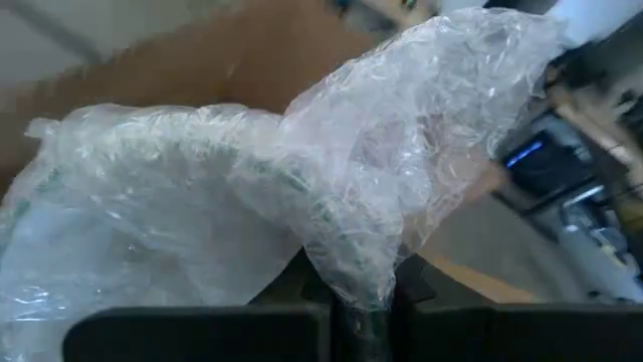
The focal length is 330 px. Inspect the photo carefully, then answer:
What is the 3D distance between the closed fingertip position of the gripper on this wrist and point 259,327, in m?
0.077

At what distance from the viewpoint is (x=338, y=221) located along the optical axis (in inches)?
2.69

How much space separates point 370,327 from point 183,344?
4.2 cm

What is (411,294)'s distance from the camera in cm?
6.1

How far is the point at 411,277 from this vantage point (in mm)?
68

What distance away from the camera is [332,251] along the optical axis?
6.8 centimetres

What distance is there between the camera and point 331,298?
0.061 m

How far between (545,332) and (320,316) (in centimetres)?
2.4

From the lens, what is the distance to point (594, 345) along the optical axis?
35mm

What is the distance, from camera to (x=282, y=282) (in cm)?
6.5

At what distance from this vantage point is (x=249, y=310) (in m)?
0.034

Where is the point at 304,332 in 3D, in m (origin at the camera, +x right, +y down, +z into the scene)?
(-0.002, 0.016, 0.034)

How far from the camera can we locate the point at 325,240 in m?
0.070

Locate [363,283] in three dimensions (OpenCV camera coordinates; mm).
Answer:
(8, 20, 65)

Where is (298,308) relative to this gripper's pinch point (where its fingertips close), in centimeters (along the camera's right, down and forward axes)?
(-1.3, -0.5, -7.5)

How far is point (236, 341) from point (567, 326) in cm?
3.5

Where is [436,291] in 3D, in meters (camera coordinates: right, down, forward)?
(0.022, 0.021, 0.062)

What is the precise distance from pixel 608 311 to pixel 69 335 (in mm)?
57
